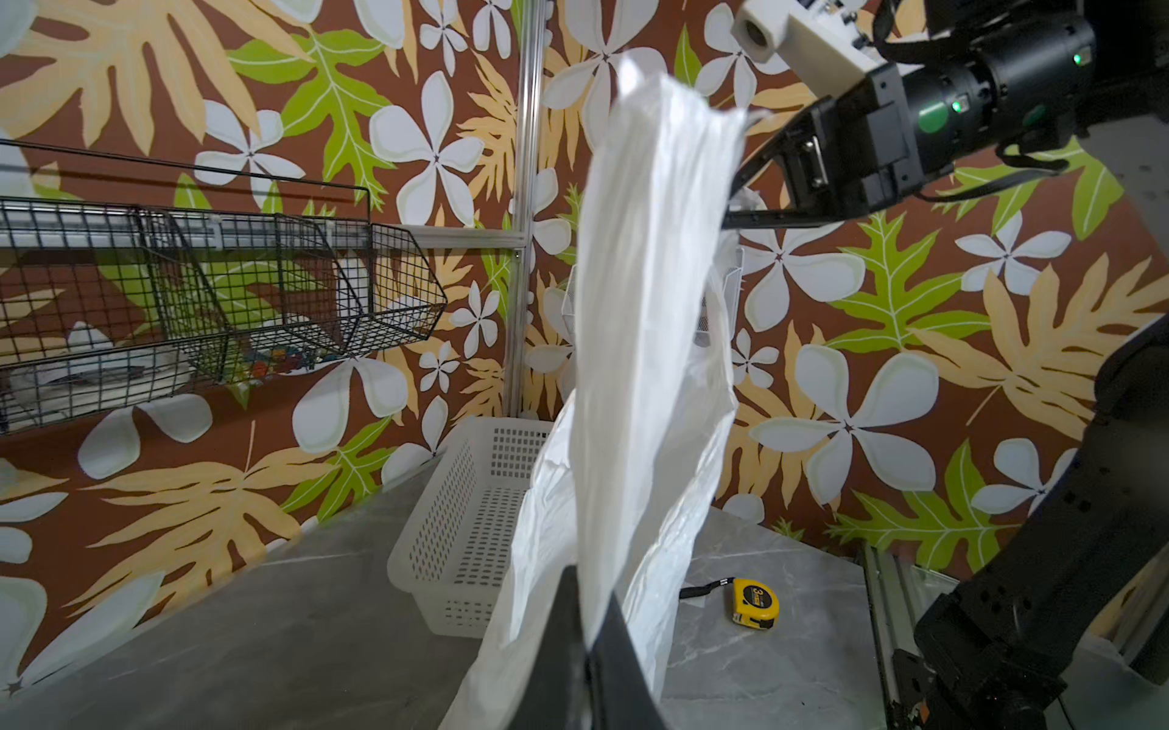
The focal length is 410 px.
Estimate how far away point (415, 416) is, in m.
0.742
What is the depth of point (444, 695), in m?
0.405
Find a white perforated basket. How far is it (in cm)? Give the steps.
Location: (452, 551)
Edge pixels: (426, 624), (498, 418)
Span in pixels = sqrt((498 - 426)**2 + (624 - 418)**2) = 218 px
Actual span ~ 32.0 cm
Depth = focal length * actual span / span in pixels = 410 * 32.0 / 218 = 60.2 cm
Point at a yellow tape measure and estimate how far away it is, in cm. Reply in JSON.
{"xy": [757, 604], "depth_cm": 51.6}
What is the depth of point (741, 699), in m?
0.434
